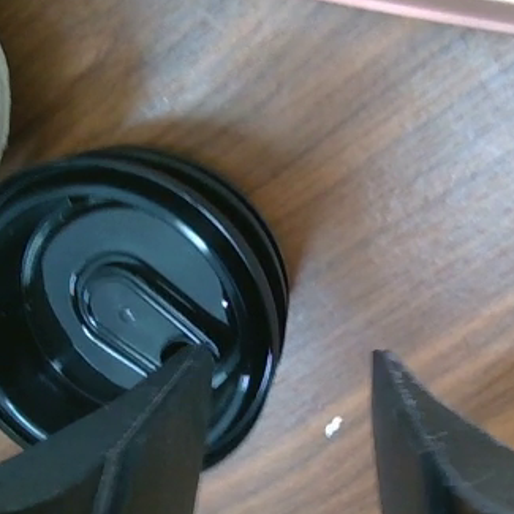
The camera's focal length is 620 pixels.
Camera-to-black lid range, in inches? ~6.6 inches
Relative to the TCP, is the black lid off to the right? No
